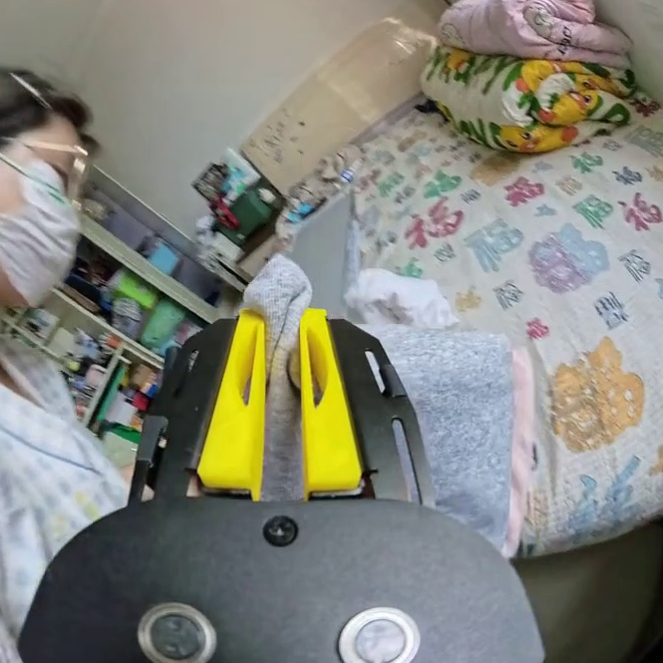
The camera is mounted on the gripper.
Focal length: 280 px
camera to pixel (x=457, y=214) distance pls
Round it. 32 in
How far is pixel (x=436, y=217) from where the picture was taken? Round it. 34 in
What's the distance from my viewpoint to pixel (x=369, y=192)? Round it. 52 in
Can you tell me whether pixel (x=352, y=254) or pixel (x=306, y=80) is closer to the camera? pixel (x=352, y=254)
Determine whether pixel (x=519, y=197) is located at a distance greater than 10 in from the camera. Yes or no? yes
Work out how far pixel (x=436, y=217) is from pixel (x=352, y=254). Round it. 14 in
Say the depth of pixel (x=224, y=228). Round it. 86 in
